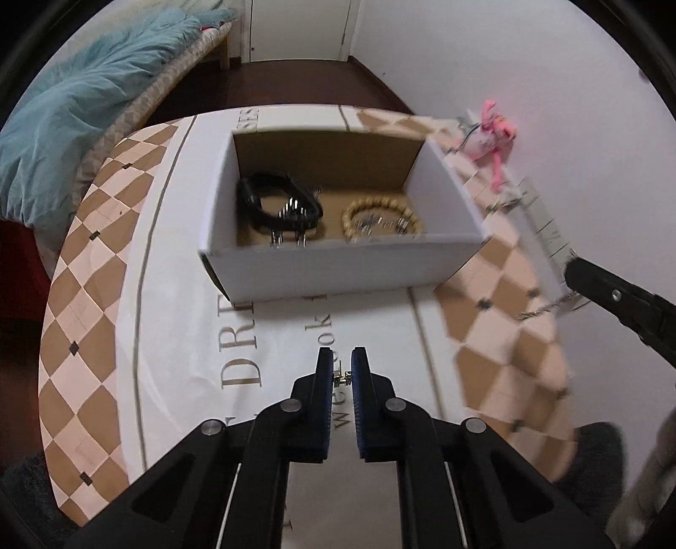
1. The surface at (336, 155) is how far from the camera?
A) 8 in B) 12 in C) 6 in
A) 8 in
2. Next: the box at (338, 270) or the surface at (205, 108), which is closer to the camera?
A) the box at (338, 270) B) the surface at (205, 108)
A) the box at (338, 270)
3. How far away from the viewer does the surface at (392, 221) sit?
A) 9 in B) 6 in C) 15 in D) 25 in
A) 9 in
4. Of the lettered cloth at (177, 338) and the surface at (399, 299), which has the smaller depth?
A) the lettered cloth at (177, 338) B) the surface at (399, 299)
A) the lettered cloth at (177, 338)
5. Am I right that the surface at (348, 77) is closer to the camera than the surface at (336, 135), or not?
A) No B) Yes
A) No
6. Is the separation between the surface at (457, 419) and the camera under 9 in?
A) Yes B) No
A) Yes
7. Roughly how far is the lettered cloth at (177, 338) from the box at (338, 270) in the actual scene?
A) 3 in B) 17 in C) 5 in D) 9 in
C) 5 in
